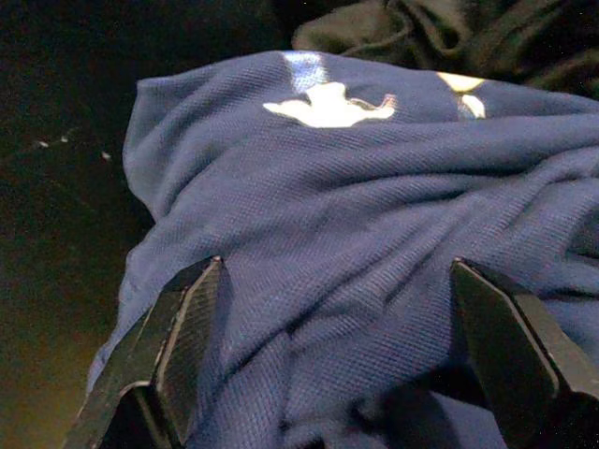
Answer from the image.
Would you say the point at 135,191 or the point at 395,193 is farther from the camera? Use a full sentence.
Measured from the camera, the farther of the point at 135,191 and the point at 395,193 is the point at 135,191.
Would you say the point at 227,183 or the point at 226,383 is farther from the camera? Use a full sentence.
Measured from the camera, the farther of the point at 227,183 and the point at 226,383 is the point at 227,183.
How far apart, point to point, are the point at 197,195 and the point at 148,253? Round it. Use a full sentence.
The point at 197,195 and the point at 148,253 are 1 inch apart.
